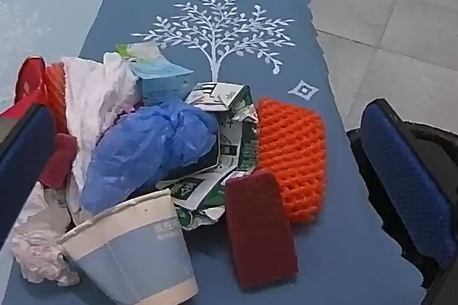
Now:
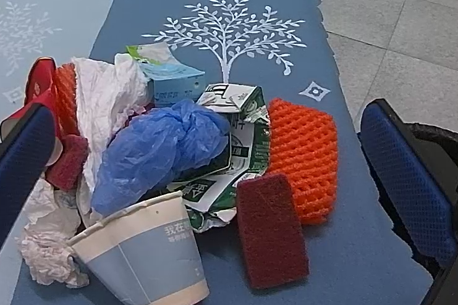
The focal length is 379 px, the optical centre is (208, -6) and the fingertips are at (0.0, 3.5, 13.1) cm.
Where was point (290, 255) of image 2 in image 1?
[278, 253]
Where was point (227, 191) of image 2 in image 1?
[215, 189]
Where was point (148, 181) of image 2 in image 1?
[136, 180]
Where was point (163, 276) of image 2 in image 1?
[152, 274]
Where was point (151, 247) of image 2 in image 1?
[140, 245]
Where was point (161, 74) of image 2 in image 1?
[149, 73]
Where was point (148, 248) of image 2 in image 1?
[137, 247]
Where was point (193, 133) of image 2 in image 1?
[182, 131]
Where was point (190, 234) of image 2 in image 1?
[178, 232]
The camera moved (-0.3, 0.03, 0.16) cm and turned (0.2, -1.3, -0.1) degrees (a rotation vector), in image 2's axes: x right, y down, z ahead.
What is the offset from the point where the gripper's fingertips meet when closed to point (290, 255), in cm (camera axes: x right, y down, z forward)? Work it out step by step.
Same point in image 1: (278, 253)
Lens distortion: too large to triangulate
Depth ~ 20.8 cm
Right of the camera ~ 5.6 cm
Down from the camera ~ 17.7 cm
From the fingertips = (right, down, depth) - fingertips = (5.6, 17.7, 20.8) - (0.0, 3.5, 13.1) = (5.6, 14.2, 7.7) cm
Would the fingertips close on that exact spot? no
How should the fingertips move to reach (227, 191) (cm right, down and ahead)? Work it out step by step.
Same point in image 1: (215, 189)
Lens distortion: too large to triangulate
Depth ~ 24.8 cm
Right of the camera ~ 1.4 cm
Down from the camera ~ 14.3 cm
From the fingertips = (right, down, depth) - fingertips = (1.4, 14.3, 24.8) - (0.0, 3.5, 13.1) = (1.4, 10.8, 11.7) cm
Would the fingertips close on that exact spot? no
